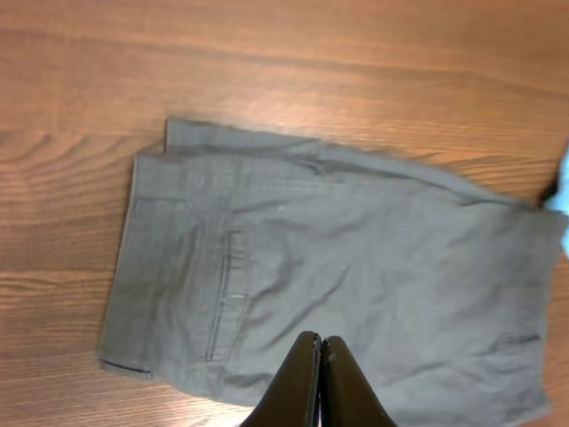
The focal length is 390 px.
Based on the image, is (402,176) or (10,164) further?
(402,176)

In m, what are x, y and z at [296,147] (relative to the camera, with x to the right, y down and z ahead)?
(0.014, -0.070, 0.413)

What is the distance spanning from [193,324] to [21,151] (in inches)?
8.59

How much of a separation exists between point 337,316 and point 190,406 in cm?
17.6

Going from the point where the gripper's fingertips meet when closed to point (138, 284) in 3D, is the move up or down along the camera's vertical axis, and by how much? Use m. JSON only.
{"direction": "down", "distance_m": 0.034}

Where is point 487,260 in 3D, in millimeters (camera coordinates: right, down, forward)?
(262, 60, 470)

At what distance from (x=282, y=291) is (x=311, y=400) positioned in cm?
34.9

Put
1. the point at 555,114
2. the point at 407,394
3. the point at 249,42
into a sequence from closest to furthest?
1. the point at 249,42
2. the point at 407,394
3. the point at 555,114

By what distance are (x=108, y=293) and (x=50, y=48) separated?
8.95 inches

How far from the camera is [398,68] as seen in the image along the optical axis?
0.434 meters

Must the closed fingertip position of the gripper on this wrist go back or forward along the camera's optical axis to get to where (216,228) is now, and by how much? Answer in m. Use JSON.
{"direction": "forward", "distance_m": 0.305}

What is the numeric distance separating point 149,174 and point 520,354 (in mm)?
492

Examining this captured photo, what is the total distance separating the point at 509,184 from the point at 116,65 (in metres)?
0.470

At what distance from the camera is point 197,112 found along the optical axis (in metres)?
0.390

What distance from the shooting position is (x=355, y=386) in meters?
0.065

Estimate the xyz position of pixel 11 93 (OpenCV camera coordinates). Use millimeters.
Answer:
(-236, -104, 358)

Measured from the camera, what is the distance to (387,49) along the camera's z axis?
0.430 metres

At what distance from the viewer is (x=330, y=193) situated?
1.388 ft

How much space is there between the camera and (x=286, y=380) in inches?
2.67

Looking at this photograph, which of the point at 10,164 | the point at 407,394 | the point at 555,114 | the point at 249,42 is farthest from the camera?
the point at 555,114

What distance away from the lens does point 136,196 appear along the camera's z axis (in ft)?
1.254

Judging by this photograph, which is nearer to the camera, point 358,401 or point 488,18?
point 358,401

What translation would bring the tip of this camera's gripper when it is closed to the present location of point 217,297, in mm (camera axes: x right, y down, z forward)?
(-75, 51, 303)

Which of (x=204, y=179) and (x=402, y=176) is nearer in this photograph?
(x=204, y=179)

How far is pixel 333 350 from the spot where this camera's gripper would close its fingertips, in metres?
0.016

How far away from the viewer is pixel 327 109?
1.374 feet

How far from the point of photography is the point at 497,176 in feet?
1.543
